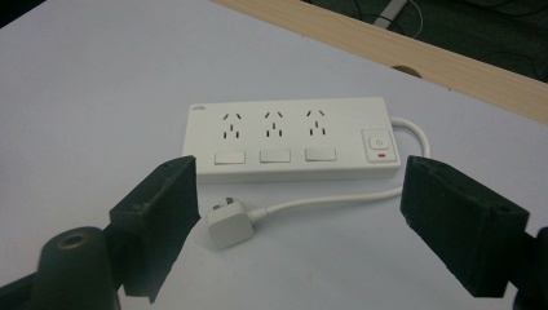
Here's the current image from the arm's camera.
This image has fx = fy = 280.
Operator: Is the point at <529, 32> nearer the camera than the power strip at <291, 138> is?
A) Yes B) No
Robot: B) No
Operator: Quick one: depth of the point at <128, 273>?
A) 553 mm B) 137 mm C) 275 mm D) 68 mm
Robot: D) 68 mm
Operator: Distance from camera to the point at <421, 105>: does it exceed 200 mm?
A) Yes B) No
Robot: A) Yes
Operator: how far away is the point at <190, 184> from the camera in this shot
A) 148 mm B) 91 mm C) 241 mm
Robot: B) 91 mm
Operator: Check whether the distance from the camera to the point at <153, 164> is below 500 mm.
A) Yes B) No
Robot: A) Yes
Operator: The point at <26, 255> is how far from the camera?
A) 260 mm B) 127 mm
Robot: A) 260 mm
